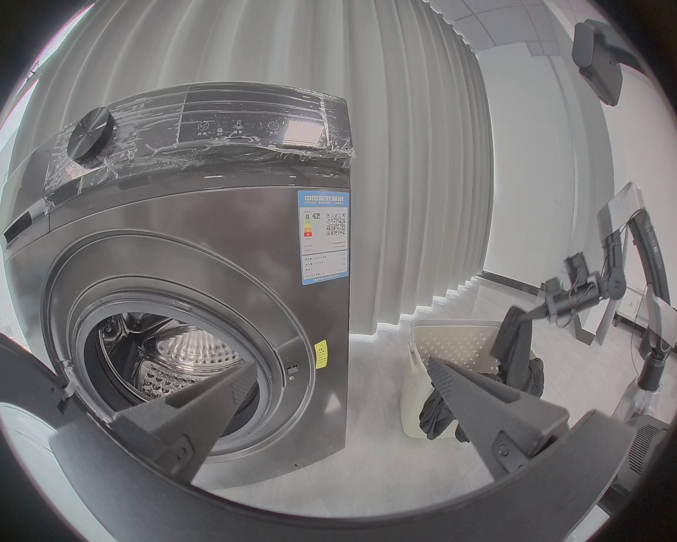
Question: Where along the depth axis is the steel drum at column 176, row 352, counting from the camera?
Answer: About 0.388m.

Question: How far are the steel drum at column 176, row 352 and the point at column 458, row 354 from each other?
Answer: About 0.936m.

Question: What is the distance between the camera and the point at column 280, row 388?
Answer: About 0.256m.

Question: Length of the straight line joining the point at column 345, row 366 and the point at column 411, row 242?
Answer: About 0.898m.

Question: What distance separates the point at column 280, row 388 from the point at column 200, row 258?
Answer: About 0.229m.

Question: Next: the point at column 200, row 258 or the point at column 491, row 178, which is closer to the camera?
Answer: The point at column 200, row 258.

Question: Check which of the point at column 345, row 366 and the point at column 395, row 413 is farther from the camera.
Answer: The point at column 395, row 413.

